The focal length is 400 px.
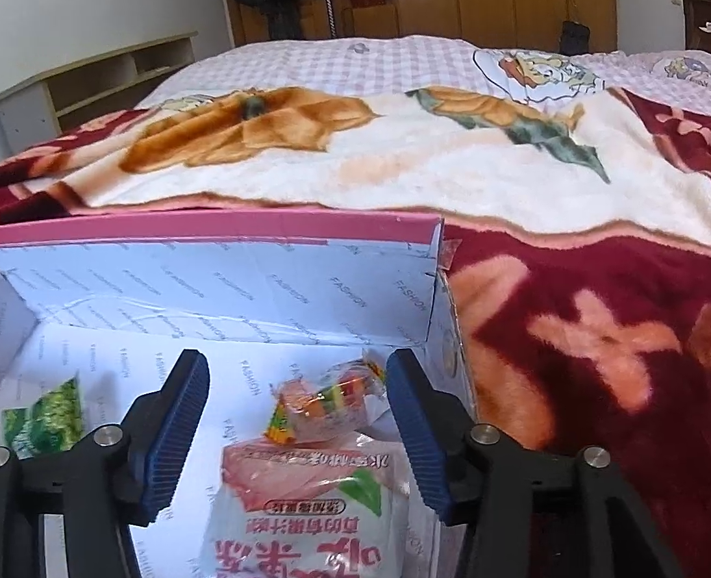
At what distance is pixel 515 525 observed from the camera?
0.057 metres

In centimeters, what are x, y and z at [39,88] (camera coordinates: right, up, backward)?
(-103.9, 66.0, -89.3)

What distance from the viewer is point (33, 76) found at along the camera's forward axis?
855 millimetres

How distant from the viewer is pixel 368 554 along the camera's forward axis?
110mm

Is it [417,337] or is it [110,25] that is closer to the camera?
[417,337]

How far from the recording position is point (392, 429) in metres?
0.148

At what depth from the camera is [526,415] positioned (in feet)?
0.520

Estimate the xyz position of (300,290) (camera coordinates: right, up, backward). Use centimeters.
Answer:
(-2.4, -0.1, -17.3)

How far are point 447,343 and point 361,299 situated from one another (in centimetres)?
4.3

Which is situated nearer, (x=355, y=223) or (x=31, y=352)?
(x=355, y=223)

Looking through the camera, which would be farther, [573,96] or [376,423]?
[573,96]

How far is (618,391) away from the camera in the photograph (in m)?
0.154

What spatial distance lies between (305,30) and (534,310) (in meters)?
3.238

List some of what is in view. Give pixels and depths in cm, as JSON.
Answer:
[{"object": "small striped orange candy packet", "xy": [332, 403], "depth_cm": 15.1}]

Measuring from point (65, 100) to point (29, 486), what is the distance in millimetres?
1590

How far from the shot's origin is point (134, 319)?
0.208 m

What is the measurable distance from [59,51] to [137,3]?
0.741 meters

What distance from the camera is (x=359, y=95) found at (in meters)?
0.621
